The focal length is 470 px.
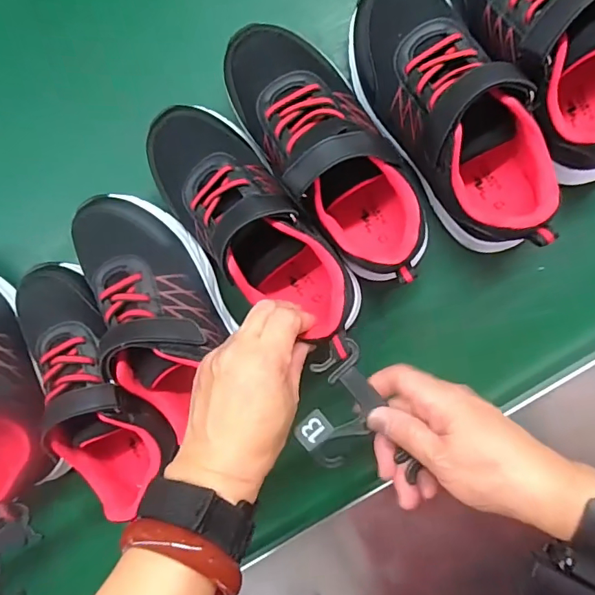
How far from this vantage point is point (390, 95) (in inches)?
13.17

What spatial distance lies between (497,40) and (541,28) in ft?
0.119

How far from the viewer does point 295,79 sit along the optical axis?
13.02 inches

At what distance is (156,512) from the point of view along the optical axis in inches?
10.12

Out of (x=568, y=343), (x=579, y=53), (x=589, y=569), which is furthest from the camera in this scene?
(x=568, y=343)

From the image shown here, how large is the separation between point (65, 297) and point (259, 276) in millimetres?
155

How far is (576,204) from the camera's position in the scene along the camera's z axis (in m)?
0.366

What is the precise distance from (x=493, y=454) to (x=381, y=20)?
0.291m

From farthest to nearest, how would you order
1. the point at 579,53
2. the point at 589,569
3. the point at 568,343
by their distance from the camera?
the point at 568,343, the point at 579,53, the point at 589,569

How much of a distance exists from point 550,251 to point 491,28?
169 mm

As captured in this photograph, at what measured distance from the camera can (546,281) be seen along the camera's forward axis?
37.0 cm

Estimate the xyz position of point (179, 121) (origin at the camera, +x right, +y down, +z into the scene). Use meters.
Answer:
(-0.088, -0.130, 0.350)

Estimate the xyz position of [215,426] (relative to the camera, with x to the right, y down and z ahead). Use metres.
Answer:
(-0.047, 0.075, 0.273)

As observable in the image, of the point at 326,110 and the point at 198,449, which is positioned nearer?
the point at 198,449

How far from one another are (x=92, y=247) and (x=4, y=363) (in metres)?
0.125

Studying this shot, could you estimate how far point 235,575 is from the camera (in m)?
0.254

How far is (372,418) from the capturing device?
1.014ft

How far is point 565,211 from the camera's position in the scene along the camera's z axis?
365mm

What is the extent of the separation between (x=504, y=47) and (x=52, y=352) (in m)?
0.392

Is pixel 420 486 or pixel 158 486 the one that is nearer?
pixel 158 486

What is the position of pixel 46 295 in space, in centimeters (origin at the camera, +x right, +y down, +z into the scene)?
(-19.8, -0.1, 37.1)

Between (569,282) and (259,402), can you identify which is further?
(569,282)

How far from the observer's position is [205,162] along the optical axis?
0.338 m
